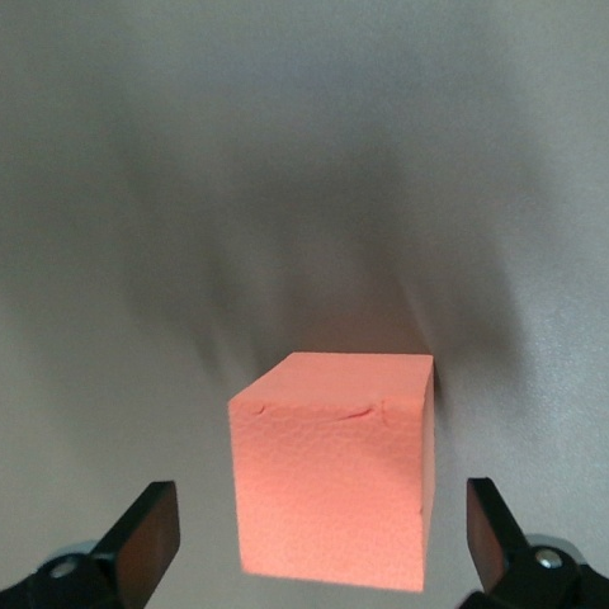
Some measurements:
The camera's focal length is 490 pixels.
fingertip-to-orange block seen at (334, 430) displacement = right by 0 centimetres, then up by 3 centimetres, then back by 2 centimetres
